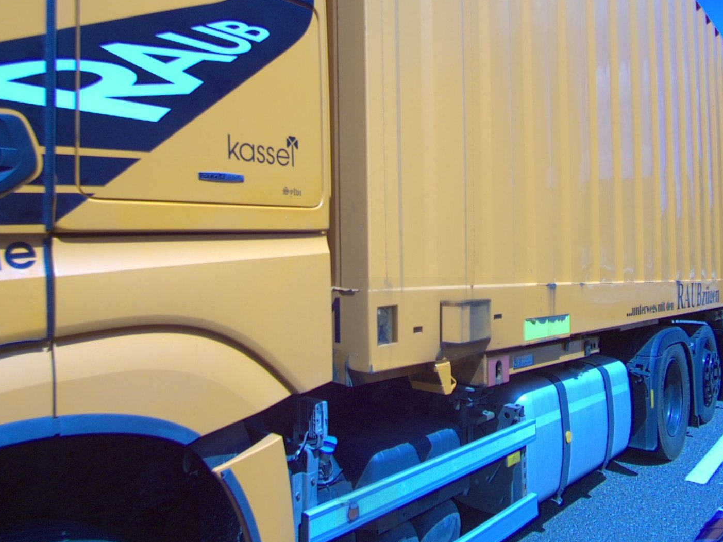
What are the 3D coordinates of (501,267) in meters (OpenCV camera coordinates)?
(0.61, -0.02, 2.31)

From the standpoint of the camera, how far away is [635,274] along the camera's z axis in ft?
11.5

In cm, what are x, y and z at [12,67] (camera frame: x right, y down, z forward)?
(-81, -45, 112)

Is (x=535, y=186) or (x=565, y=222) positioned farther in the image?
(x=565, y=222)

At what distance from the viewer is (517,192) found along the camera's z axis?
244 centimetres

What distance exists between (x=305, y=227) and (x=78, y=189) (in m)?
0.63

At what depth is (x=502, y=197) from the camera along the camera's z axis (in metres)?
2.07

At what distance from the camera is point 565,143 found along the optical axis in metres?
2.83

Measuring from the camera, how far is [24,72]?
1.13 m

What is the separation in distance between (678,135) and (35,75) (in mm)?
4631

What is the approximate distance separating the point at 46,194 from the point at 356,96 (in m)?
0.90

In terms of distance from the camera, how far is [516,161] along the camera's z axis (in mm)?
2415

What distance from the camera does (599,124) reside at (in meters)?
3.11

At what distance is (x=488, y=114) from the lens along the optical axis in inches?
77.8

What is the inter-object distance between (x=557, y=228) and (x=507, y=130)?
67cm

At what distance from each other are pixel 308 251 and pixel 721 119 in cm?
566

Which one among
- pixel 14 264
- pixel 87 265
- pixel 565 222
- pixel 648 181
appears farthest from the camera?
pixel 648 181

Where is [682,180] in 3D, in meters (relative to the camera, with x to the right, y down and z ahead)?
(2.56, -0.71, 4.29)

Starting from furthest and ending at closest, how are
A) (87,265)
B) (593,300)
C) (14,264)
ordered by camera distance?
(593,300) → (87,265) → (14,264)

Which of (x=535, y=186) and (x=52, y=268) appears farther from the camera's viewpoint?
(x=535, y=186)

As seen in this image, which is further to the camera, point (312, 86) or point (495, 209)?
point (495, 209)

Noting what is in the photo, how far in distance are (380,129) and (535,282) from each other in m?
1.19

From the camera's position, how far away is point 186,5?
1053mm
